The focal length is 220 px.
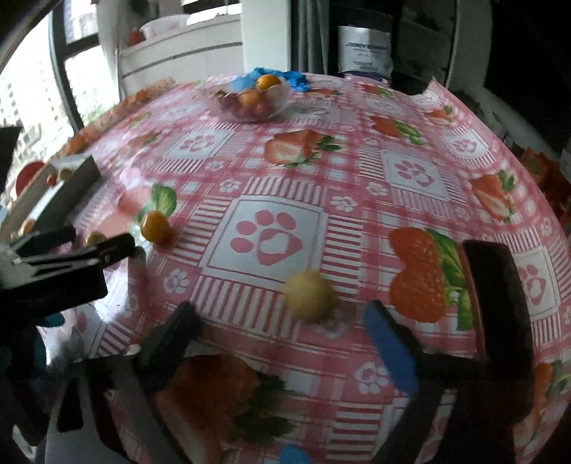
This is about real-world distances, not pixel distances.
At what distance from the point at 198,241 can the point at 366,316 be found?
118mm

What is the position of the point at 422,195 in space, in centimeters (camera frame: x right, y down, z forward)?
(13.5, -4.7, 17.4)

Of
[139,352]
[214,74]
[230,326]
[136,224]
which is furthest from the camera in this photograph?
[214,74]

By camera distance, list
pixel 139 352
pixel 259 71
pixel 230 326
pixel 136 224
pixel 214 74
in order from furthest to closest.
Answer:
pixel 214 74 > pixel 259 71 > pixel 136 224 > pixel 230 326 > pixel 139 352

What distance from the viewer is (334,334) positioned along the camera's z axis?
10.9 cm

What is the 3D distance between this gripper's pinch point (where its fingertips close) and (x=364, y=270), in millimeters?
56

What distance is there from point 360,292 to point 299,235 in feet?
0.181

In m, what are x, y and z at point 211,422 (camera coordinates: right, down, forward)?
(-0.035, 0.090, 0.079)

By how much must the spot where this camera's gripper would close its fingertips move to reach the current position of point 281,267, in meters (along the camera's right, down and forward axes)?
(-0.001, -0.023, 0.004)

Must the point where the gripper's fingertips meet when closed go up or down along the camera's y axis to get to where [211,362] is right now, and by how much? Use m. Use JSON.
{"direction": "down", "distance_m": 0.025}

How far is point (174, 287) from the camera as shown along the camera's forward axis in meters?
0.127

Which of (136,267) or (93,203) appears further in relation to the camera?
(93,203)

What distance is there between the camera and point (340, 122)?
26.0cm

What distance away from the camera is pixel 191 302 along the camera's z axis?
12.1 cm

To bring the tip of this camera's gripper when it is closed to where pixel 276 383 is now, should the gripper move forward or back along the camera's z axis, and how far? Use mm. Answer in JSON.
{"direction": "back", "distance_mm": 35}

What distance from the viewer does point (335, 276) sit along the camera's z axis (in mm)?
129

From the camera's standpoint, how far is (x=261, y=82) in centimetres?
25.4

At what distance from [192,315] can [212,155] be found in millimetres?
175

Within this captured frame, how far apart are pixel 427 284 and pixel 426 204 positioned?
8.5 cm

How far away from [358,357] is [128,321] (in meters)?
0.141

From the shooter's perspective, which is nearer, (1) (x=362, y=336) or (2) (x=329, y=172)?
(1) (x=362, y=336)

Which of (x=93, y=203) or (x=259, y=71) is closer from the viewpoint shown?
(x=93, y=203)

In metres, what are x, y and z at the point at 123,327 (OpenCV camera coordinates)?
(-0.103, 0.054, 0.109)

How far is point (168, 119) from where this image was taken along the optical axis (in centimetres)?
30.7

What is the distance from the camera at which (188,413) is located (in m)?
0.081

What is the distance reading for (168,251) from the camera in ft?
0.470
